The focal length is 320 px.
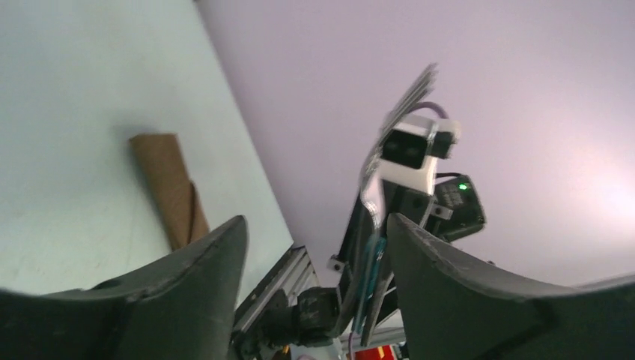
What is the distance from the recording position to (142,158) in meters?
0.431

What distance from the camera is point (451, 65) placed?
73.6cm

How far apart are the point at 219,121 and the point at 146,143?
0.906 ft

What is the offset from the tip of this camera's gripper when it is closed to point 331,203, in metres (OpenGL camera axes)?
(0.034, -0.041, -0.708)

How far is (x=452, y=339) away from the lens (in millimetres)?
80

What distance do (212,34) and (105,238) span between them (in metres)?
0.659

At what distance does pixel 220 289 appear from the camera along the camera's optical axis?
11.4 centimetres

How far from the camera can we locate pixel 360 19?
760 mm

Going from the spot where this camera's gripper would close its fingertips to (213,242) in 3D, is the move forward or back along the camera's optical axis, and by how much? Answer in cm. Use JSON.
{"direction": "back", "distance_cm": 4.3}

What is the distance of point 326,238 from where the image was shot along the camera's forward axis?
0.878 m

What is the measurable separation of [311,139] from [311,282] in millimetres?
379

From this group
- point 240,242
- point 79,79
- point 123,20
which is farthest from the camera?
point 123,20

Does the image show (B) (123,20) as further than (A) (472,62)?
No

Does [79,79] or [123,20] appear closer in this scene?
[79,79]

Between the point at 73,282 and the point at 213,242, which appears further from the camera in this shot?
the point at 73,282

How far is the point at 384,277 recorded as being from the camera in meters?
0.227

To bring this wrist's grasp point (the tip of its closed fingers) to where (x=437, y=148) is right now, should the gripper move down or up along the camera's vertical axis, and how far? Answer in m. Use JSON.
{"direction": "up", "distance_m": 0.045}

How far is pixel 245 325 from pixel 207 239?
0.500m

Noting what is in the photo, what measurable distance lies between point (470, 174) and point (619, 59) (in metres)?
0.370

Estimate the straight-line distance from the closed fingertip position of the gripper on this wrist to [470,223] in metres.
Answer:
0.232

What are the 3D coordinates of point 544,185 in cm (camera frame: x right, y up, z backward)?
(52.2, -1.0, -74.0)

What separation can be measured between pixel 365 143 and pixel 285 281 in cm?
38.3

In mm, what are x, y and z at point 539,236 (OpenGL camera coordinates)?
(526, -132, -762)

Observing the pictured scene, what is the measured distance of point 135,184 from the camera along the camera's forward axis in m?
0.433

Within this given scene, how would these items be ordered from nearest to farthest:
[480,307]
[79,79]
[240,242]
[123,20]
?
[480,307], [240,242], [79,79], [123,20]

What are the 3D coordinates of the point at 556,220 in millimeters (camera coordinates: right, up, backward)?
(557, -92, -747)

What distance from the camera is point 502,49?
0.710 meters
